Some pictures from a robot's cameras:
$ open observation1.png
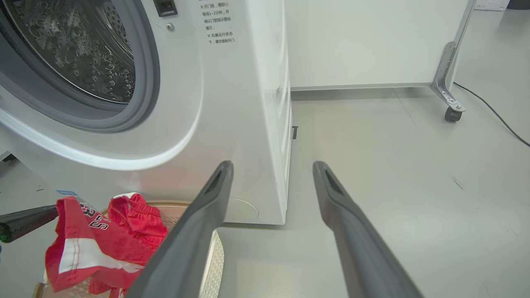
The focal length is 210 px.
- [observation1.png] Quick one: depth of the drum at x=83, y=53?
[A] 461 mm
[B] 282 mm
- A
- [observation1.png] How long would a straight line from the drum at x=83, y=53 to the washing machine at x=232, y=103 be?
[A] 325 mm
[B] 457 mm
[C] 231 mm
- B
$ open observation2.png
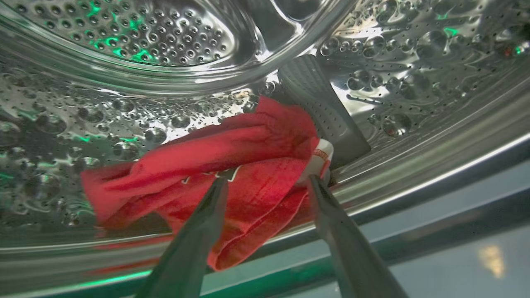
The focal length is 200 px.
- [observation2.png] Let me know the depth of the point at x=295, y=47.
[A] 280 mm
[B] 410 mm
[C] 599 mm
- A
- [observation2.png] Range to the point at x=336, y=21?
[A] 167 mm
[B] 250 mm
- B
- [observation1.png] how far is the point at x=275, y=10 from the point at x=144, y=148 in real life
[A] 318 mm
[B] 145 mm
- A
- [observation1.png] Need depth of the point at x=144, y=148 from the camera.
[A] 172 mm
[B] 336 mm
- B
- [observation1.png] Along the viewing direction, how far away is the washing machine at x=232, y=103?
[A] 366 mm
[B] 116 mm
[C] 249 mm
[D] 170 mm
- C
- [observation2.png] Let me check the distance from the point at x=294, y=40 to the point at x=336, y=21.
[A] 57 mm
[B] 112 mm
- A
